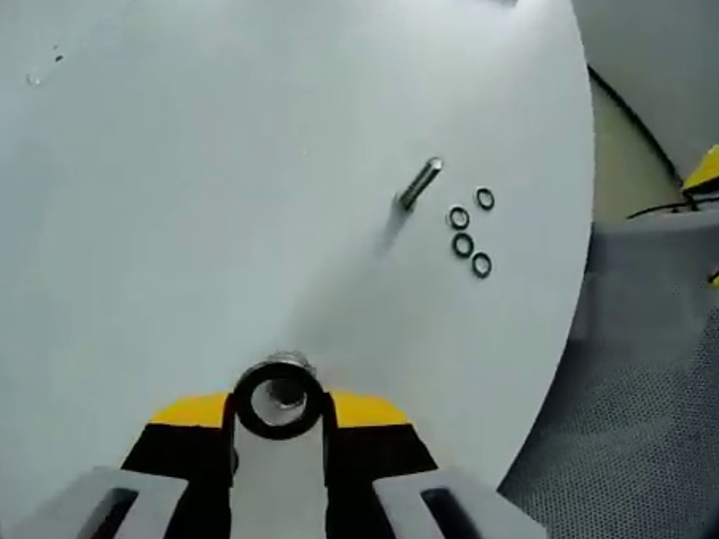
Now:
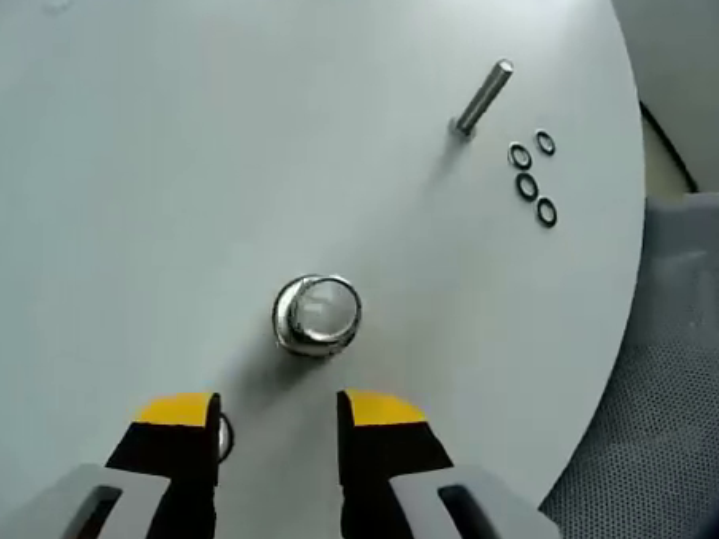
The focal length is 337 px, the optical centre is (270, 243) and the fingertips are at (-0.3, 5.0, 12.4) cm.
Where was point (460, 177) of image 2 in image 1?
[401, 246]
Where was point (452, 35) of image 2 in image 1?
[405, 98]
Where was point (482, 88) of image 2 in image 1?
[418, 176]
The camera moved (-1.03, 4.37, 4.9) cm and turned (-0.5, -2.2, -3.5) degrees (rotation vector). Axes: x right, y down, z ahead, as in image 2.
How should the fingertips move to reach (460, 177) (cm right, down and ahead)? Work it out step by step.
In image 1: (401, 246)
Lens distortion: too large to triangulate
Estimated depth ≈ 16.6 cm
Right of the camera ≈ 10.8 cm
Down from the camera ≈ -3.8 cm
Offset = (right, down, depth) - fingertips = (10.8, -3.8, 16.6) - (-0.3, 5.0, 12.4) = (11.1, -8.8, 4.2) cm
Would the fingertips close on that exact spot? no
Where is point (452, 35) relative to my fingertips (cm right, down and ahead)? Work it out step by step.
In image 1: (405, 98)
Lens distortion: too large to triangulate
Estimated depth ≈ 19.6 cm
Right of the camera ≈ 14.2 cm
Down from the camera ≈ -16.1 cm
Offset = (right, down, depth) - fingertips = (14.2, -16.1, 19.6) - (-0.3, 5.0, 12.4) = (14.5, -21.1, 7.2) cm
Would the fingertips close on that exact spot? no
